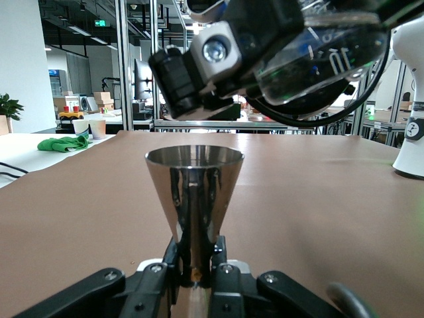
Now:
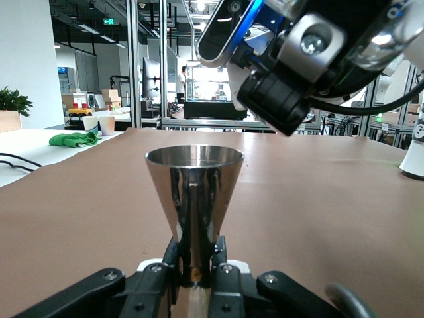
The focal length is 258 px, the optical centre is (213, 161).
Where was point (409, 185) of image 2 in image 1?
[402, 184]
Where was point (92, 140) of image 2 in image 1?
[82, 144]
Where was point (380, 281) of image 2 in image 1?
[376, 286]
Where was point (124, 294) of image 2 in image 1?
on the gripper
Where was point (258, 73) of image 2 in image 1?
moved
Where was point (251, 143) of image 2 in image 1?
[245, 144]
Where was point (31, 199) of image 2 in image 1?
[15, 208]
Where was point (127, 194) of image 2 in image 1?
[116, 200]
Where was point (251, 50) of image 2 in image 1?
moved
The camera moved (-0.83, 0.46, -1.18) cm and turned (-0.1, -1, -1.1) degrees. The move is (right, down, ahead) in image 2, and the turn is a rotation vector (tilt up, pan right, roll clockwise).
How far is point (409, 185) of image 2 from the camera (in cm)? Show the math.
Same point in image 1: (402, 184)
Lens distortion: small
With the camera's turn undone = (402, 184) rotated by (0.1, 1, 1.1) degrees = (408, 188)
Disparity in y = 188 - 185 = 3 px, too small to triangulate
Depth ~ 60.8 cm
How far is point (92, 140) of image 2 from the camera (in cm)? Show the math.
Same point in image 1: (82, 144)
Lens distortion: small
With the camera's turn undone = (82, 144) rotated by (0.1, 1, 1.1) degrees = (88, 141)
Disparity in x = 88 - 92 = -4 px, too small to triangulate
Depth ~ 100.3 cm
